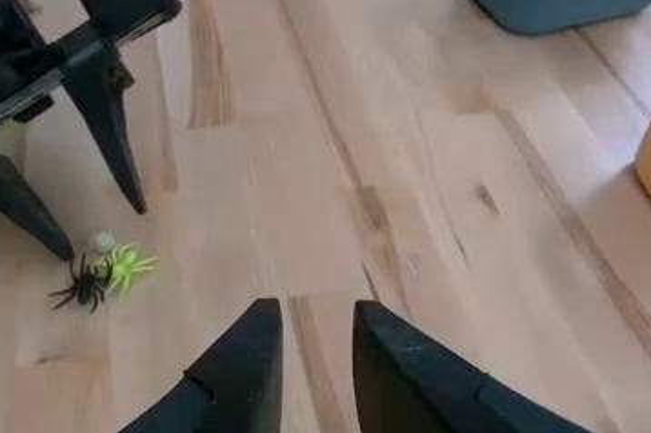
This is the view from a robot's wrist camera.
In the left-right direction, the green spider seen at (128, 264) is displaced from the claw by 3.3 inches to the left.
The forward distance from the fingertips along the gripper's axis to the green spider seen at (128, 264) is 7.2 inches.
